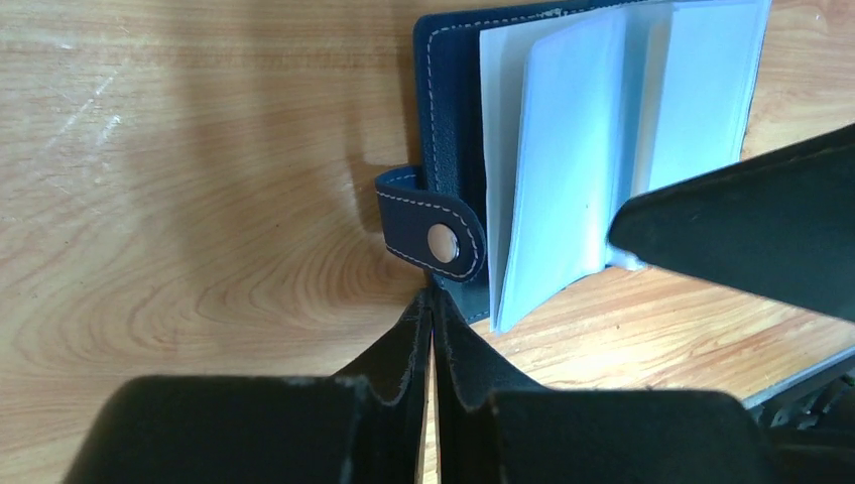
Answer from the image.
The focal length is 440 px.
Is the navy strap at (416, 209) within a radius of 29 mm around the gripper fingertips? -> Nope
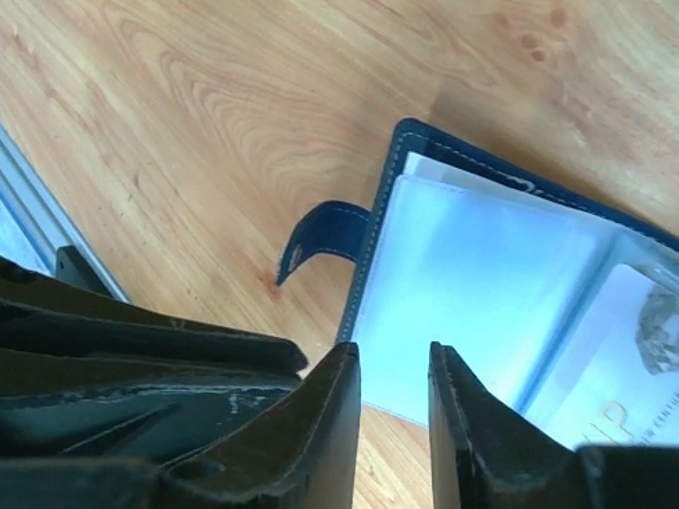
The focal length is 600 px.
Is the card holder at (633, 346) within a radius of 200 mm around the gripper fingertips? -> Yep
